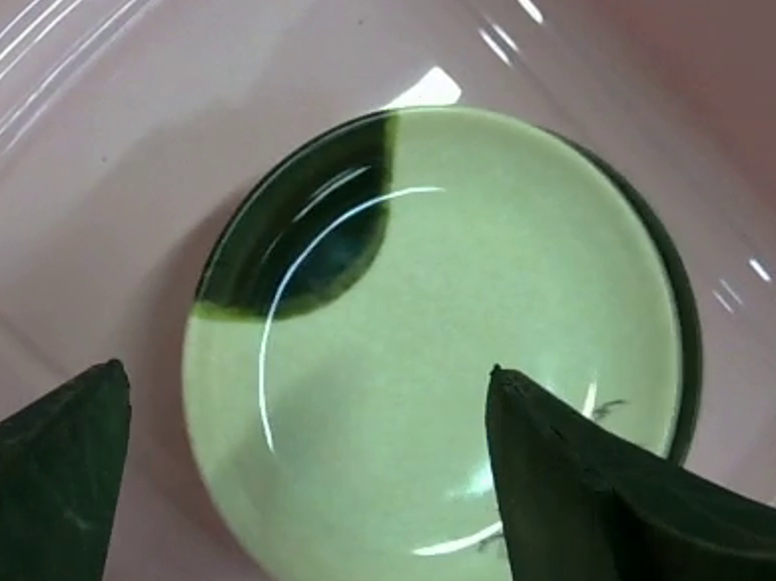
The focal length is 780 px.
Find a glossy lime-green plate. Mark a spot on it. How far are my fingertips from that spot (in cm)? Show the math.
Where the fingertips would meet: pixel (311, 385), depth ≈ 14.9 cm
Glossy lime-green plate: pixel (429, 246), depth ≈ 22.9 cm
Ahead = object depth - fingertip depth = 22.9 - 14.9 = 8.0 cm
Right of the fingertips ≈ 3.1 cm
Down from the fingertips ≈ -3.1 cm
Straight-line distance = √(ahead² + right² + down²) = √(8.0² + 3.1² + (-3.1)²) = 9.1 cm
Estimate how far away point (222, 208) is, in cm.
26.9
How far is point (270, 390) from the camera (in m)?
0.218
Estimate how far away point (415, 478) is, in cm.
22.4
